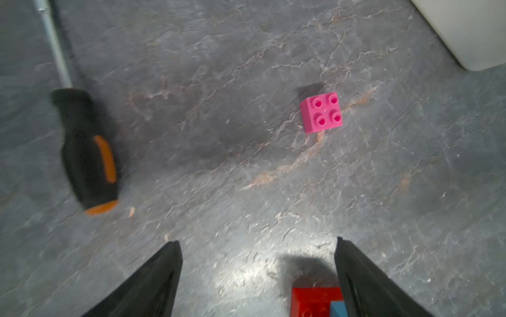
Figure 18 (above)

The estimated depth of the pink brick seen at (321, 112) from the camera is 14.9 cm.
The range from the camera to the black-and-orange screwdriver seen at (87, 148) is 11.0 cm.
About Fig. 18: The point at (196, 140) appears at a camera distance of 13.9 cm.
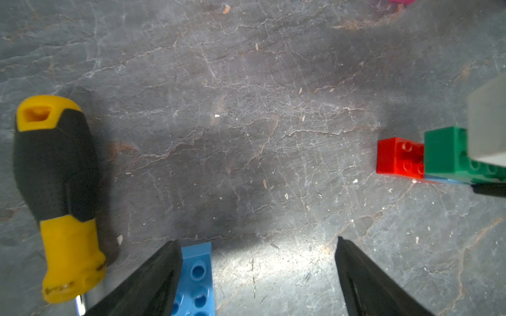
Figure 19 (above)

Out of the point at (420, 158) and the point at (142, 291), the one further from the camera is the point at (420, 158).
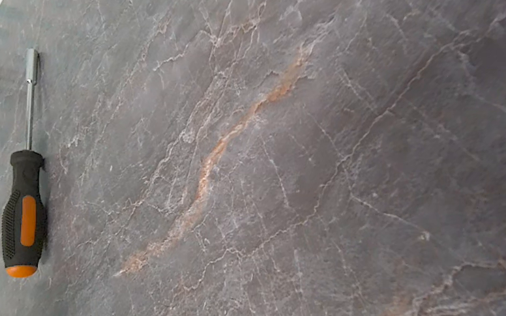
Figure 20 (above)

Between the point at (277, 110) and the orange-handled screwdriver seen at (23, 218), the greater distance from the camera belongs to the orange-handled screwdriver seen at (23, 218).
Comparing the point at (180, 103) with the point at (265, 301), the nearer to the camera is the point at (265, 301).
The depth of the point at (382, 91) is 15.6 cm.
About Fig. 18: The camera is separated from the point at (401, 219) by 17.3 cm.
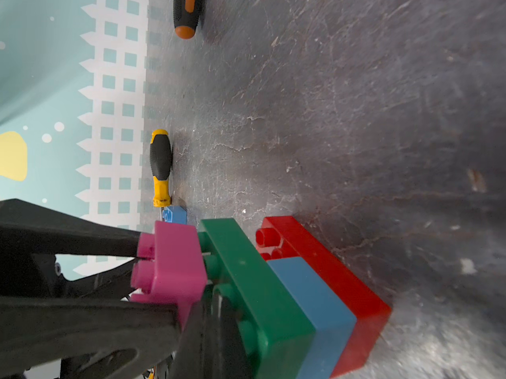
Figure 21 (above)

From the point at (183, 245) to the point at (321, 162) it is 8.0 cm.
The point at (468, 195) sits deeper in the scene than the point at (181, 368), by 3.0 cm.
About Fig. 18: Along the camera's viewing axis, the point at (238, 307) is 13.4 cm out.
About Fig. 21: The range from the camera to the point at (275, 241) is 14.7 cm.
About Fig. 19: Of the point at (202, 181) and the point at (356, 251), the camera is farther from the point at (202, 181).
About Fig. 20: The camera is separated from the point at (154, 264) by 24.3 cm.
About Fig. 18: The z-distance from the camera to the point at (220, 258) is 13.4 cm.
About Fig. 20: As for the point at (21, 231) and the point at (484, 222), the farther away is the point at (21, 231).
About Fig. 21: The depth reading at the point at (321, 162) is 14.4 cm.
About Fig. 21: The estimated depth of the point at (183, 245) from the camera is 11.2 cm.
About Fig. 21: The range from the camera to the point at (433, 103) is 10.2 cm.
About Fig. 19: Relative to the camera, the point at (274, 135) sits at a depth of 15.4 cm.
